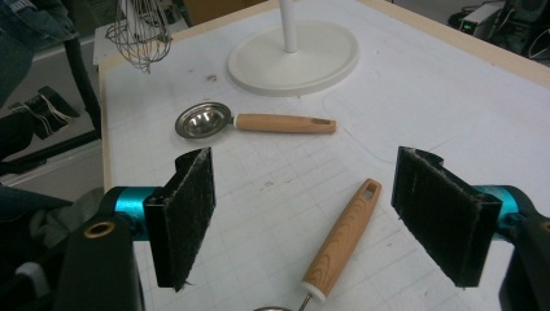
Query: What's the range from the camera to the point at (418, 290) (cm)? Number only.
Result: 21.1
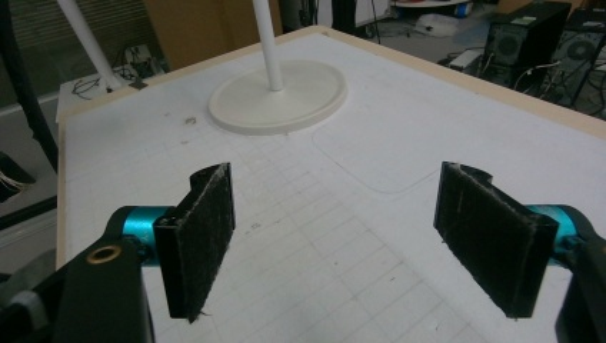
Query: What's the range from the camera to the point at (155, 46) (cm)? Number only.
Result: 230.4
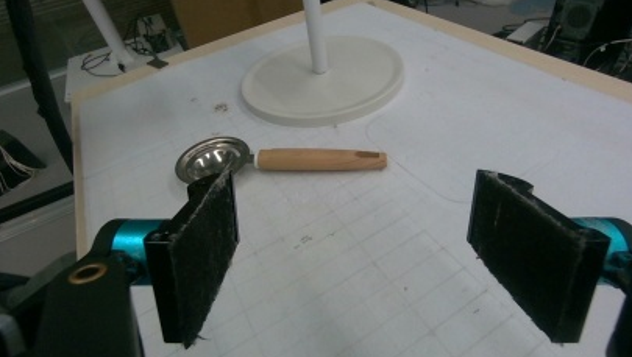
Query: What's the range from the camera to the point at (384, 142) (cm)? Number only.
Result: 33.8
